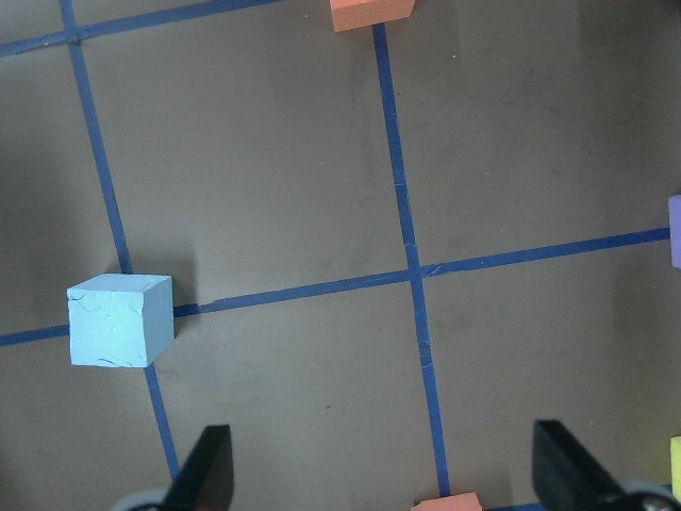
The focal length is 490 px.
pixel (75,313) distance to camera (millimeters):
373
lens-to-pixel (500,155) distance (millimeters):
401
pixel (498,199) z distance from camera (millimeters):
407
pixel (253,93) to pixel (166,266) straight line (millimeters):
164
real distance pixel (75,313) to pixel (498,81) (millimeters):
372
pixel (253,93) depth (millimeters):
397
